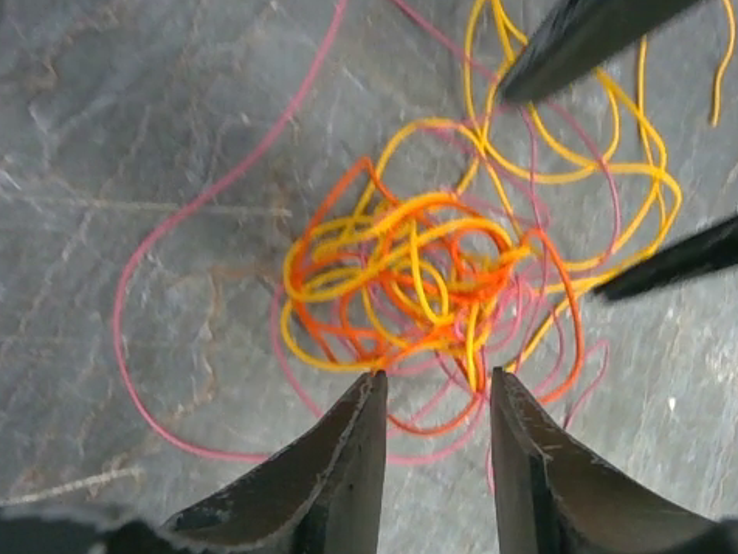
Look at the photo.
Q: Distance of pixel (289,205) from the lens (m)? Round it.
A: 0.22 meters.
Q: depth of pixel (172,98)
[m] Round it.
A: 0.20 meters.
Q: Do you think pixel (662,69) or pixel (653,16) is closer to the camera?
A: Pixel (653,16).
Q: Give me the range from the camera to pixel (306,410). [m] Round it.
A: 0.22 meters.
